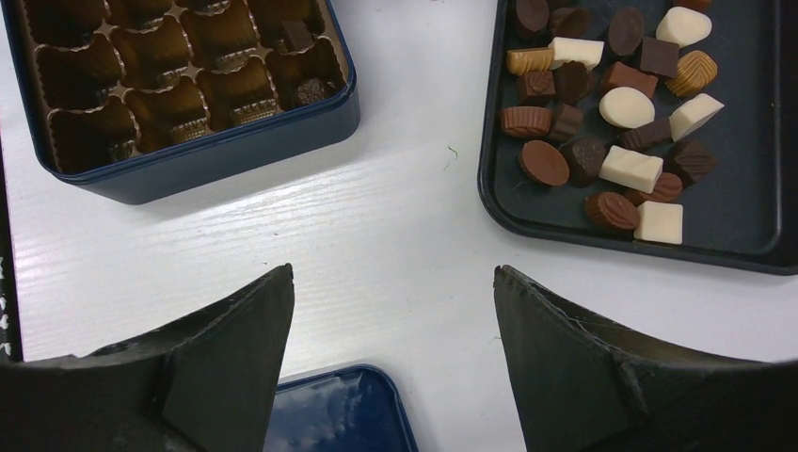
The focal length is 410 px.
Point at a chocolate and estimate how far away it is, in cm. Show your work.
Location: (541, 160)
Endpoints: (521, 151), (568, 175)
Apparent size = √((568 − 521)² + (175 − 151)²) = 53 px
Physical size ≈ 3.6 cm
Distance from the camera = focal length × physical size / apparent size = 410 × 3.6 / 53 = 27.8 cm
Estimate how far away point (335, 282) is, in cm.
27.5
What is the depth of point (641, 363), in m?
0.061
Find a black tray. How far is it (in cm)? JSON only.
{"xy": [741, 218], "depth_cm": 29.2}
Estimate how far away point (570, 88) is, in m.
0.286
